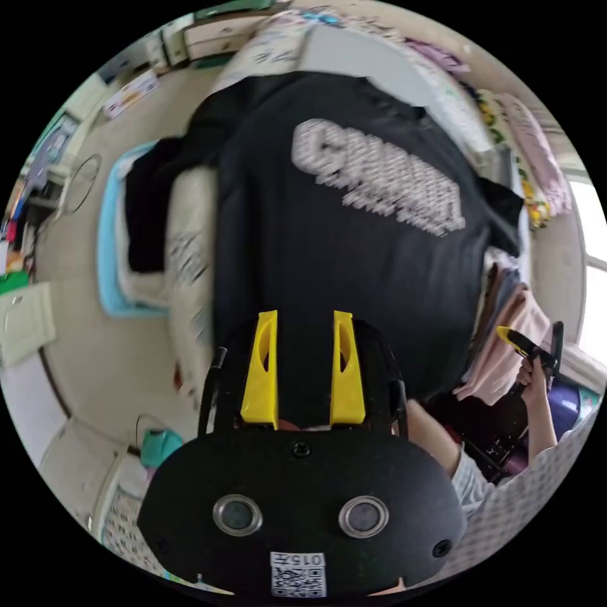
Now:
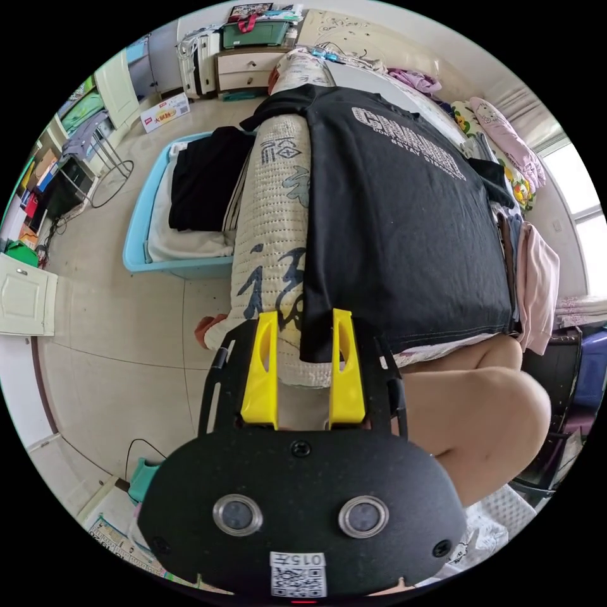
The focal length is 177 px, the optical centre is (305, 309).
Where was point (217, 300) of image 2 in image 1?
hidden
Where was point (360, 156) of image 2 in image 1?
[269, 277]
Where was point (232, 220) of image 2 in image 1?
hidden
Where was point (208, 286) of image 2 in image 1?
hidden
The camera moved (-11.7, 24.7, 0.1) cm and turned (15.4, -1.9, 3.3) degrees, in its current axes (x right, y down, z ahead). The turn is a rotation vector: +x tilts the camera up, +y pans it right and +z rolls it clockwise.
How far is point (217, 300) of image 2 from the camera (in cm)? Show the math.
Match in image 1: hidden, so can't triangulate
Depth by eye ≈ 60.1 cm
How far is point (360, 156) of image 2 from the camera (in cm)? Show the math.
Match in image 1: (269, 277)
Lens distortion: too large to triangulate
Depth by eye ≈ 19.8 cm
